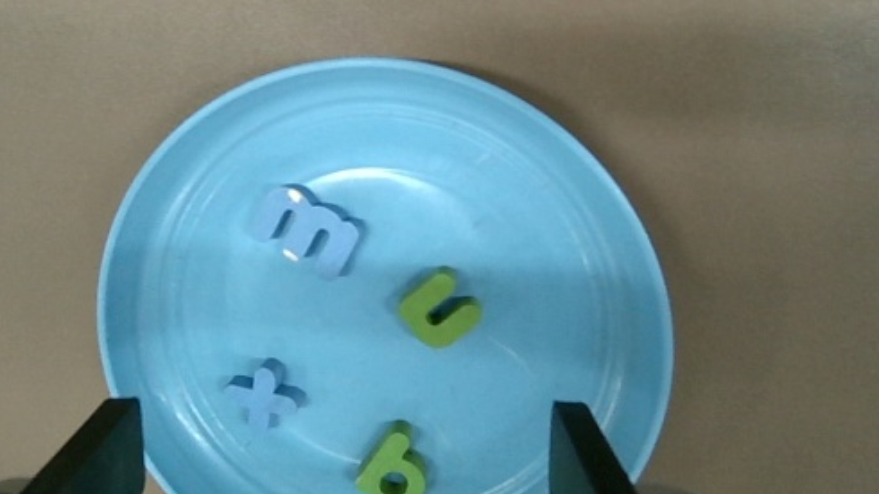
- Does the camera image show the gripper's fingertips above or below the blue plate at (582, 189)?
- In the camera image, the gripper's fingertips are below the blue plate at (582, 189).
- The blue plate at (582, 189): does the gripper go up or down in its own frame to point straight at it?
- Move up.
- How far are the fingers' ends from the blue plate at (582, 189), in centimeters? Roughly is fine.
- The blue plate at (582, 189) is 11 centimeters away.
